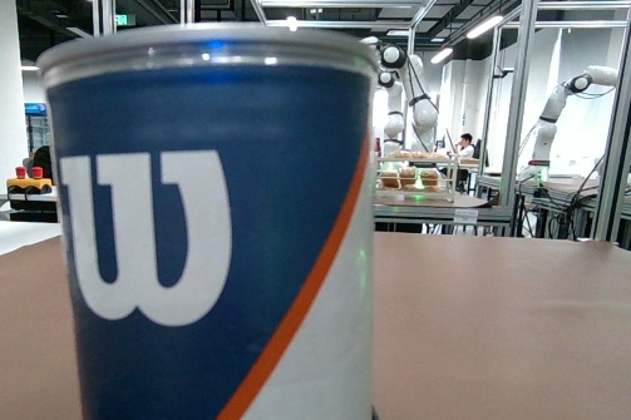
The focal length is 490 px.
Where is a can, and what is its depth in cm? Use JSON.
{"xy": [213, 144], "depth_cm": 8.0}
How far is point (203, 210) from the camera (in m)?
0.08
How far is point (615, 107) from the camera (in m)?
1.05
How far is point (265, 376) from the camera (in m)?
0.09
